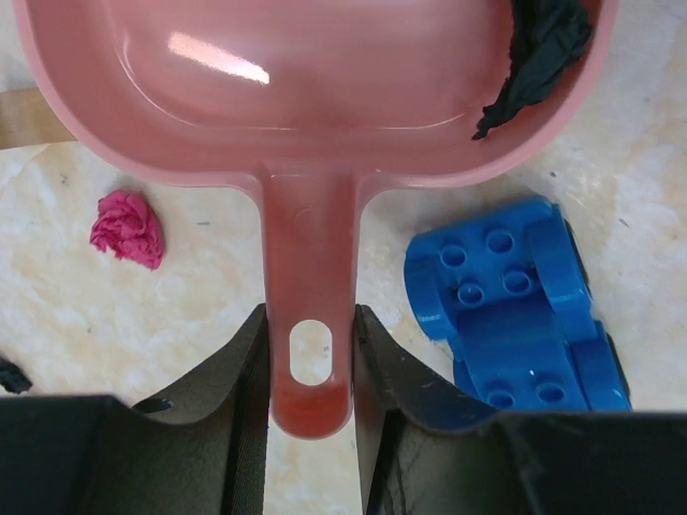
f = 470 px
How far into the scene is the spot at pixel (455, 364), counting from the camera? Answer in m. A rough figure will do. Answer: Maybe 0.18 meters.
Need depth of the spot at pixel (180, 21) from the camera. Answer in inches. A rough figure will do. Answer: About 5 inches from the camera.
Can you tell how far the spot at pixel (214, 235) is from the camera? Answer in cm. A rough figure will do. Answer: It's about 22 centimeters away.
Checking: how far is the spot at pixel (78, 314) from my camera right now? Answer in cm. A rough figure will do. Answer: Roughly 28 centimeters.
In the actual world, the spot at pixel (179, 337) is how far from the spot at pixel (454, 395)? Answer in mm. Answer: 208 millimeters
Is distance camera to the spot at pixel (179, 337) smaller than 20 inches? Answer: Yes.
